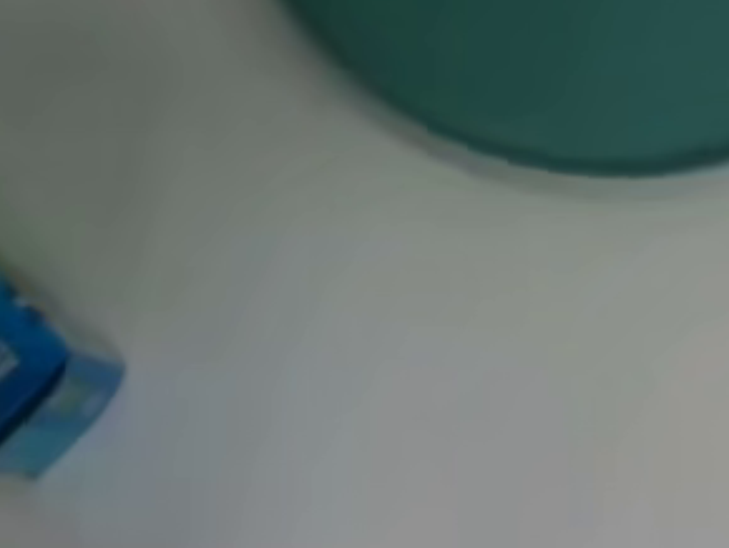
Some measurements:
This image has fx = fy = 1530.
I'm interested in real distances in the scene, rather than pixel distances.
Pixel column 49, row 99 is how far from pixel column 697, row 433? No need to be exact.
approximately 0.22 m
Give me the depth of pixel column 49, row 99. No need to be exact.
approximately 0.47 m
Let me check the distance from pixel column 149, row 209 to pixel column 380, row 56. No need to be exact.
approximately 0.08 m
